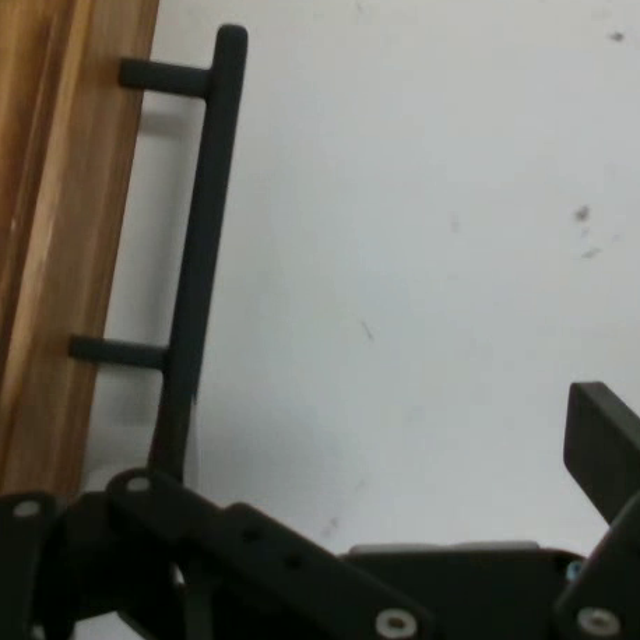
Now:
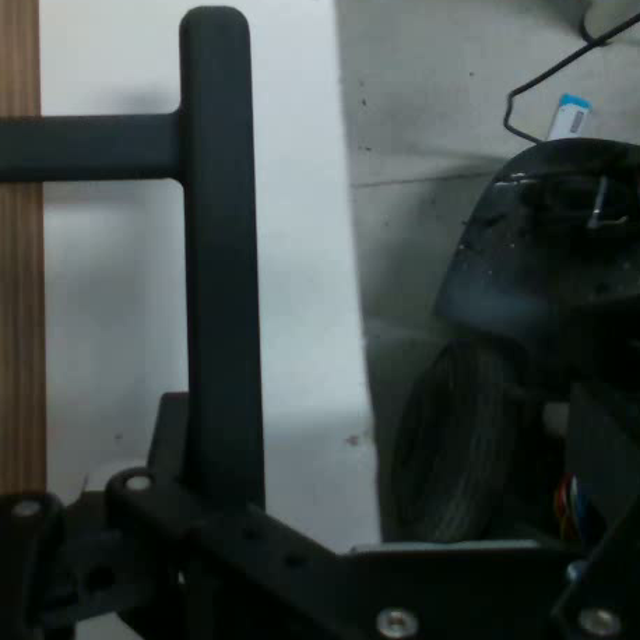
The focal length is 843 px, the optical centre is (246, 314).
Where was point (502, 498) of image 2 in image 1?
out of view
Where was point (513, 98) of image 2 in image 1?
out of view
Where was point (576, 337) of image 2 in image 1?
out of view
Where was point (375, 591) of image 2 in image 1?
on the gripper
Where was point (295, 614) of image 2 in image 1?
on the gripper
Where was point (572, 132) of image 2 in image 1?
out of view
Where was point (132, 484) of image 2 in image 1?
on the gripper
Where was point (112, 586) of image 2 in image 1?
moved
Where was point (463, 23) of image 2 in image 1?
out of view
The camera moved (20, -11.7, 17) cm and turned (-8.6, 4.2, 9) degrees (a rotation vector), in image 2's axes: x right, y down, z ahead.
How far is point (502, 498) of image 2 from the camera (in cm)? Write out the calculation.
In image 1: out of view, so can't triangulate
Estimated depth ~ 61.8 cm
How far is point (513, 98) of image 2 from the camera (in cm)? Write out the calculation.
In image 1: out of view, so can't triangulate
Estimated depth ~ 78.3 cm
